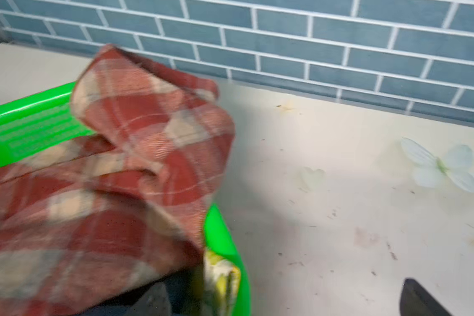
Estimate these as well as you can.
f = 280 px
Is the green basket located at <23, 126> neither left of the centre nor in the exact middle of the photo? No
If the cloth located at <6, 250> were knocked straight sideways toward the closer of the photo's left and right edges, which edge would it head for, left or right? Left
